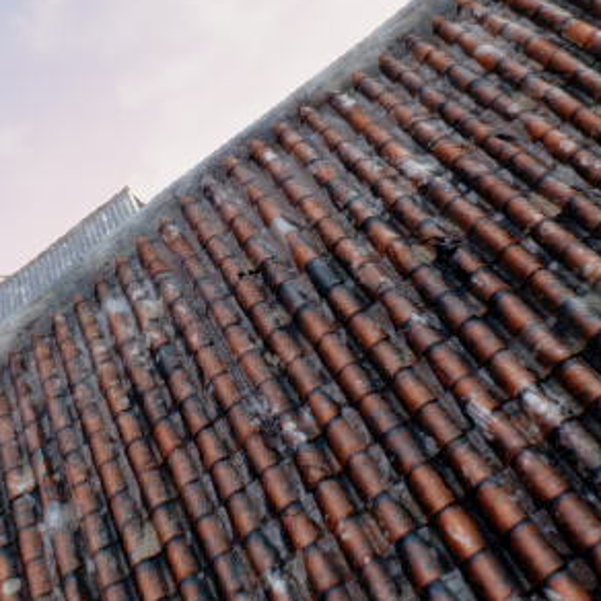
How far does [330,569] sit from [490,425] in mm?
954

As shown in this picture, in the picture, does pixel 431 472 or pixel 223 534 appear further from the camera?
pixel 223 534

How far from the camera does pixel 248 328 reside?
3.82 metres

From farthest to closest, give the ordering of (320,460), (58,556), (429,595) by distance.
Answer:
(58,556) > (320,460) > (429,595)

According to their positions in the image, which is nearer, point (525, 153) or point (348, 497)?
point (348, 497)

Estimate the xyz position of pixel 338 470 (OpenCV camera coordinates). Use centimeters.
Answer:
(16, 79, 333)

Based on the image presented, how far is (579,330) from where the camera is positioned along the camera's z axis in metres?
3.19

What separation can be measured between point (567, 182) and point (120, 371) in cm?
272

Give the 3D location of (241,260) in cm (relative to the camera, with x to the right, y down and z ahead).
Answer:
(-38, -26, 402)

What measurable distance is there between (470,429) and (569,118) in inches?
69.1

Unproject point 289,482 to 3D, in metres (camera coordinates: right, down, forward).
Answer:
(-0.08, 0.87, 3.37)

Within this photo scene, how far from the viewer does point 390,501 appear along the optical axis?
3.16m

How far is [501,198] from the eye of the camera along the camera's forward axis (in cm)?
357

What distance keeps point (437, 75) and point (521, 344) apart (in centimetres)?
183

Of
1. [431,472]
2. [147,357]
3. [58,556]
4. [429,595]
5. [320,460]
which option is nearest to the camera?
[429,595]

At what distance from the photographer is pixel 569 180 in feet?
11.6

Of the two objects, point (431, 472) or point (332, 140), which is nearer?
point (431, 472)

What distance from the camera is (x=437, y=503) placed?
3.07m

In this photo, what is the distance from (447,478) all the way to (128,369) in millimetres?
1900

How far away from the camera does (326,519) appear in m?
3.25

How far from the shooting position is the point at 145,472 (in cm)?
363

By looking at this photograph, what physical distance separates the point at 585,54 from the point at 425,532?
2.71m

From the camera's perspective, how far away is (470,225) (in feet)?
11.7
